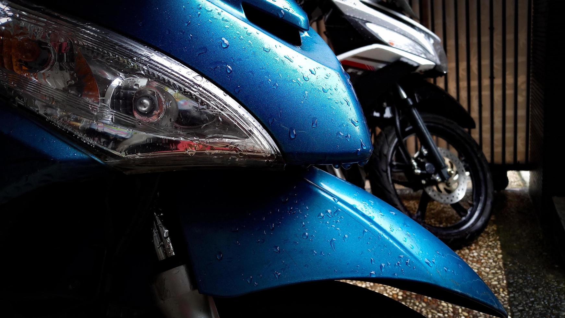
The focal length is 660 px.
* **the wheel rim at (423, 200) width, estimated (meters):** 0.420
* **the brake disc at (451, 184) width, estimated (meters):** 0.180
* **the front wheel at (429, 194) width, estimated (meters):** 0.504
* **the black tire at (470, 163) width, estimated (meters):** 0.497
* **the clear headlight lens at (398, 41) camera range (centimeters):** 224.5
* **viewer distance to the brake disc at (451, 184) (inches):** 92.8
